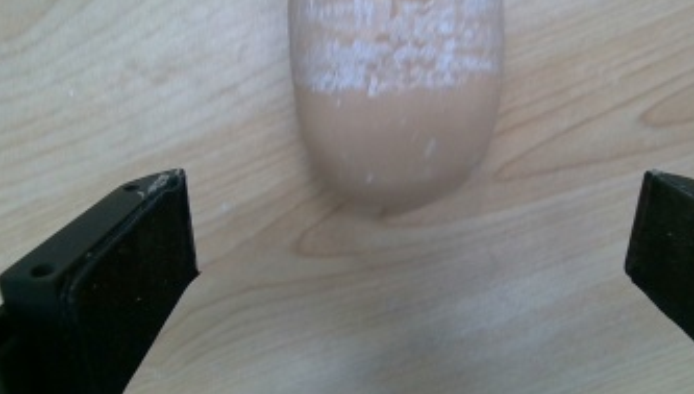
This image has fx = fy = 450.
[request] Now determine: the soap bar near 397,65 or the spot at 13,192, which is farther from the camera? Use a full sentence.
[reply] As for the soap bar near 397,65 and the spot at 13,192, the farther away is the spot at 13,192.
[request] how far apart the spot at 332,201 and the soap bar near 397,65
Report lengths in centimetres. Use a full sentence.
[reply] A straight line from the spot at 332,201 to the soap bar near 397,65 would be 4.9 cm long.
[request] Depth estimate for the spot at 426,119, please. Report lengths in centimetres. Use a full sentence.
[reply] Measured from the camera, the spot at 426,119 is 11.3 cm away.
